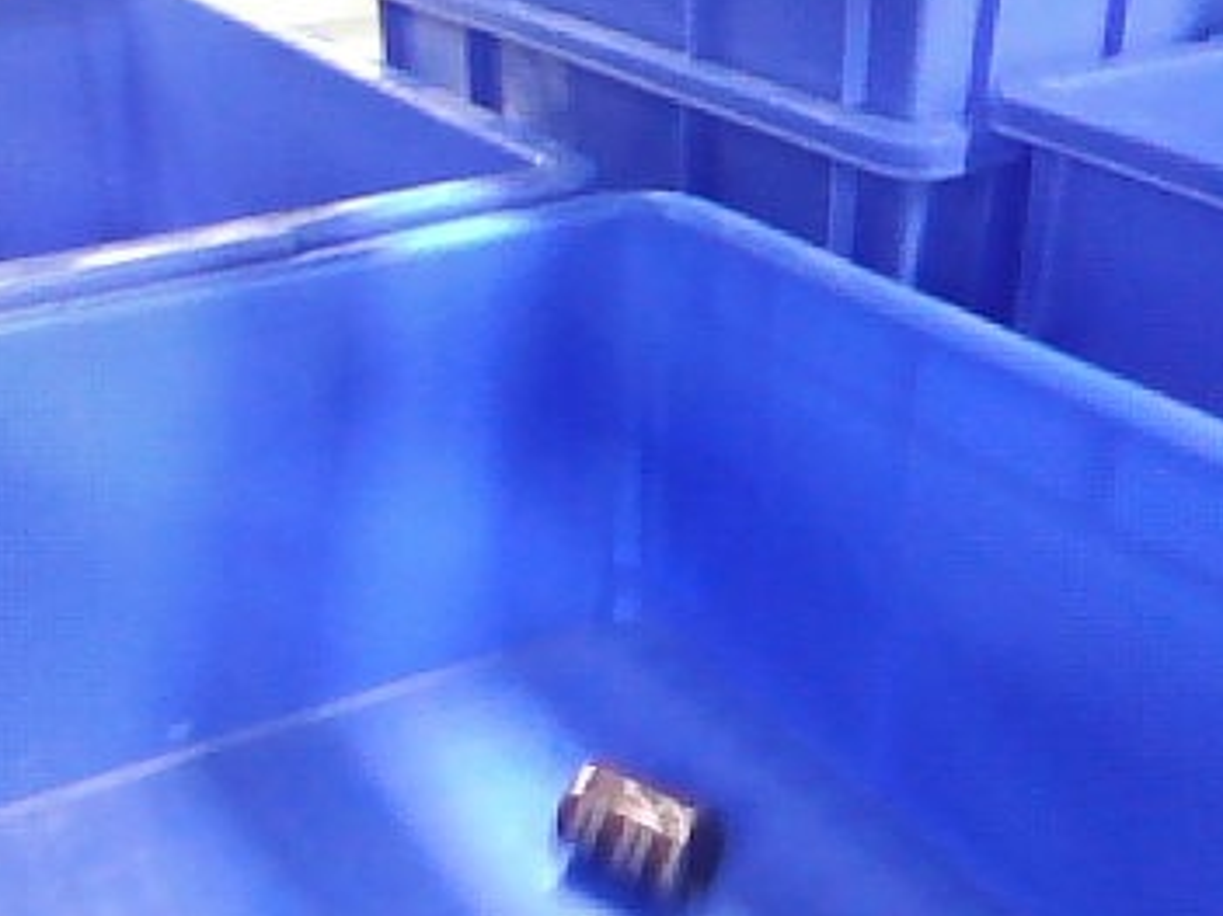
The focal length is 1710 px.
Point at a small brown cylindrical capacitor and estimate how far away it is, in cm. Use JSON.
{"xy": [635, 834], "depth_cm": 50.0}
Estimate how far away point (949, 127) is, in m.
0.634
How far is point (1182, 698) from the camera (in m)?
0.418
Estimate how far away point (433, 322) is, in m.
0.535
